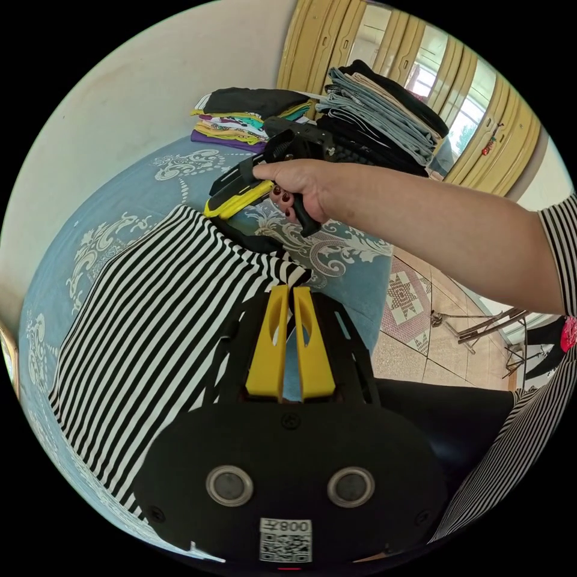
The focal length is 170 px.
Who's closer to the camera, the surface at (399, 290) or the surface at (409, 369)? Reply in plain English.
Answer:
It looks like the surface at (409, 369) is nearer.
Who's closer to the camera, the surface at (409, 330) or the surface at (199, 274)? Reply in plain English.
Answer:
It looks like the surface at (199, 274) is nearer.
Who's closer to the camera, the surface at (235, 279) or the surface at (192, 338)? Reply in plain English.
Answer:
It looks like the surface at (192, 338) is nearer.
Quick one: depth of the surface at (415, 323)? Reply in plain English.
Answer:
Depth: 0.978m.
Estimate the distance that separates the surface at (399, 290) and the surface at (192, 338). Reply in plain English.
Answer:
About 1.277m, straight-line.
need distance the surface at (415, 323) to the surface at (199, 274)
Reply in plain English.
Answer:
I get 1.273m.
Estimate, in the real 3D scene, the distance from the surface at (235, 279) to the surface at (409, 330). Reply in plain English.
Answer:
The distance is about 1.152m.
